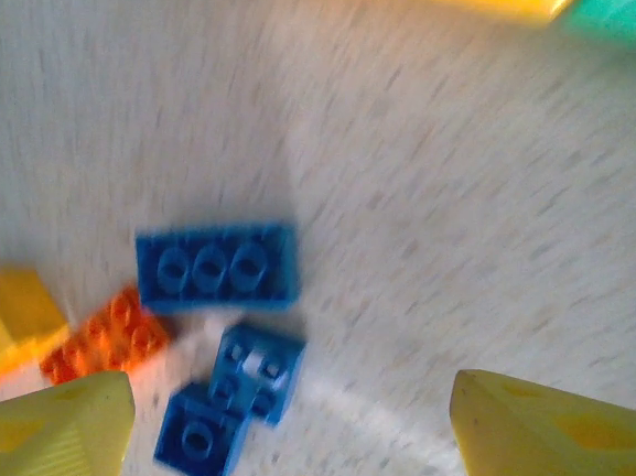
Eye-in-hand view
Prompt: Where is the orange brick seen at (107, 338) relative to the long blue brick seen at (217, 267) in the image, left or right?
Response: left

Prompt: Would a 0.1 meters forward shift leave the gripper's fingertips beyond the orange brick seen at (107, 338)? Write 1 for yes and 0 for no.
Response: 1

